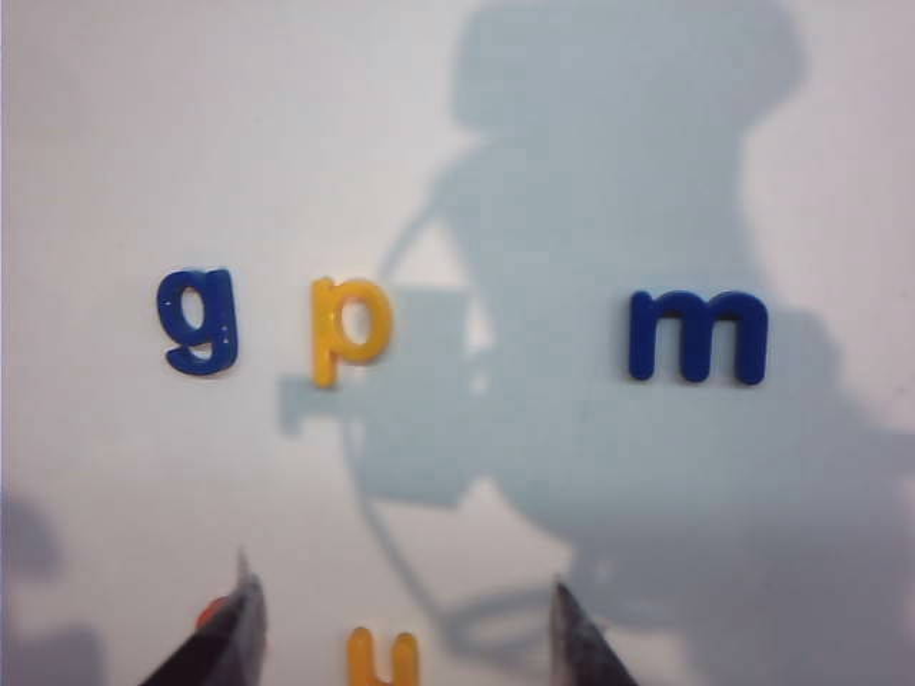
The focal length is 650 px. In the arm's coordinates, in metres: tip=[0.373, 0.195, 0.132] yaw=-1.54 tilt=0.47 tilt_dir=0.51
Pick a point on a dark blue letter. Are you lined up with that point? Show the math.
Dark blue letter: pixel (218, 332)
Where the gripper would land: (514, 428)
Gap right in the picture ≈ -0.090 m
Gap up in the picture ≈ 0.024 m
Picture right, in the arm's axes = (cos(yaw), sin(yaw)) = (cos(-1.54), sin(-1.54)) = (0.031, -1.000)
Picture up, in the arm's axes = (-sin(yaw), cos(yaw)) = (1.000, 0.031)
Move = gap right × picture right + gap up × picture up = -0.090 × (0.031, -1.000) + 0.024 × (1.000, 0.031) = (0.021, 0.091) m
New position = tip + move = (0.373, 0.195) + (0.021, 0.091) = (0.394, 0.286) m
Length of the move = √(0.021² + 0.091²) = 0.093 m
Lined up (within 0.02 m)? 0.093 ≥ 0.02, so no
